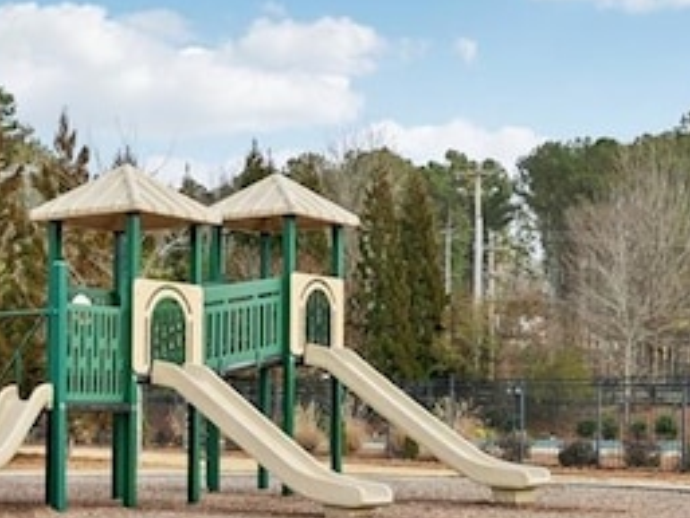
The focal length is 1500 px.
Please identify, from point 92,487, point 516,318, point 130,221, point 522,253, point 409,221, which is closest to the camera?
point 130,221

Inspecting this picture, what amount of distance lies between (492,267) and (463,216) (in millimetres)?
5890

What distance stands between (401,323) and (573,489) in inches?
738

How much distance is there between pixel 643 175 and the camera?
5639cm

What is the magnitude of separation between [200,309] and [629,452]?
13.2 m

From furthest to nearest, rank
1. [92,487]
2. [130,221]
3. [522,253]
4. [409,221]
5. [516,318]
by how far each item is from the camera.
[522,253], [516,318], [409,221], [92,487], [130,221]

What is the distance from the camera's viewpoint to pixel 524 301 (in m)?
51.8

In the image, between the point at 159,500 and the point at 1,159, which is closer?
the point at 159,500

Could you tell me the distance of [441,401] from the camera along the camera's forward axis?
3328cm

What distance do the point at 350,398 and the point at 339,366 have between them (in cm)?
1865

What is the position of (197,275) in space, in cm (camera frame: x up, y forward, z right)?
(-19, 1754, -173)

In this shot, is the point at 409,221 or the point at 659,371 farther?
the point at 659,371

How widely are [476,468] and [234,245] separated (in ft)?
92.6

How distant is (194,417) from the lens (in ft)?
56.6

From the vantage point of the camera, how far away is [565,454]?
28.4 metres

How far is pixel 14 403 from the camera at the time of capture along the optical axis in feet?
50.5

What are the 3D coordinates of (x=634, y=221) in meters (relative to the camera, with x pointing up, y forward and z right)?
(1.29, 53.81, 9.97)

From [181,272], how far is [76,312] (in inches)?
1014

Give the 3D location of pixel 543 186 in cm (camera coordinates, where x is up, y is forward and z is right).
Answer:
(344, 7336, 936)

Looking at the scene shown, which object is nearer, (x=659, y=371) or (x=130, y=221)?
(x=130, y=221)

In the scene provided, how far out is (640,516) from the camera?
16405 mm

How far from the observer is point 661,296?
52451mm

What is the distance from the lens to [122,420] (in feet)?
54.1
